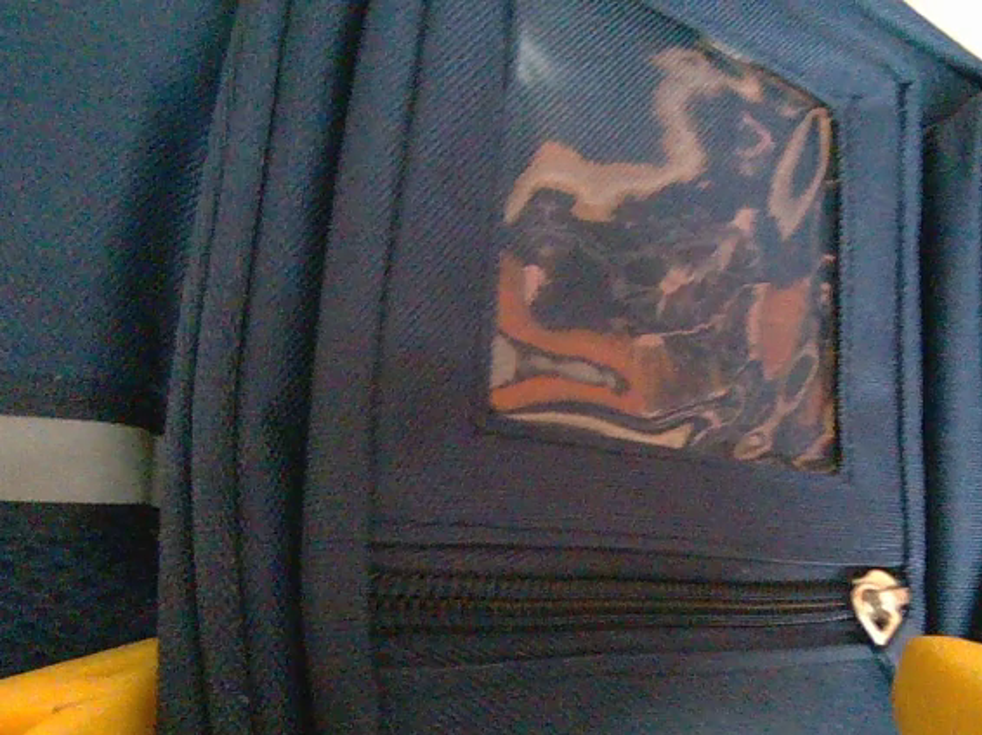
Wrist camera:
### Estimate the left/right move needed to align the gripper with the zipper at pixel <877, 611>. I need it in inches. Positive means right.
2.4

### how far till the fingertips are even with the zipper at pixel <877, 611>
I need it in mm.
34

